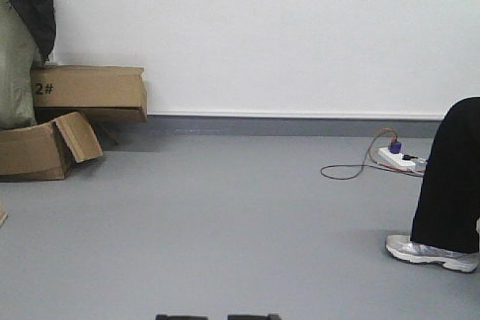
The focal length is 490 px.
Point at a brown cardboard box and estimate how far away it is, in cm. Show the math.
Pixel: (106, 93)
Opposite edges: (89, 66), (89, 119)
Size in the image = 119 - 66 = 53 px
Real size ≈ 26.0 cm
Depth = focal length · real size / size in the image = 490 · 26.0 / 53 = 240.4 cm
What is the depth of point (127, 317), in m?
1.430
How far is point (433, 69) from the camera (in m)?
2.462
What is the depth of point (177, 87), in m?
2.538
